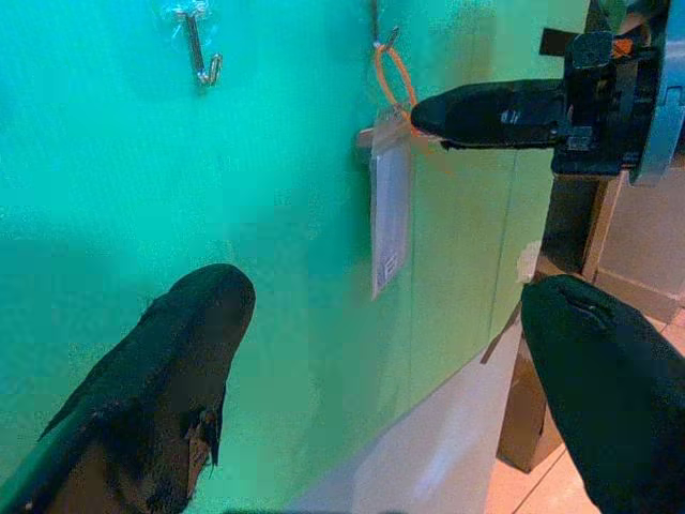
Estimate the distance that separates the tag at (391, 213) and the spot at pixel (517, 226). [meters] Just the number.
0.201
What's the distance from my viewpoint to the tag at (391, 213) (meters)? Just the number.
0.252
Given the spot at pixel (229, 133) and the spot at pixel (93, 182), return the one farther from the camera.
spot at pixel (229, 133)
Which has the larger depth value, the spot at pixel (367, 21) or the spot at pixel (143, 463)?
spot at pixel (367, 21)
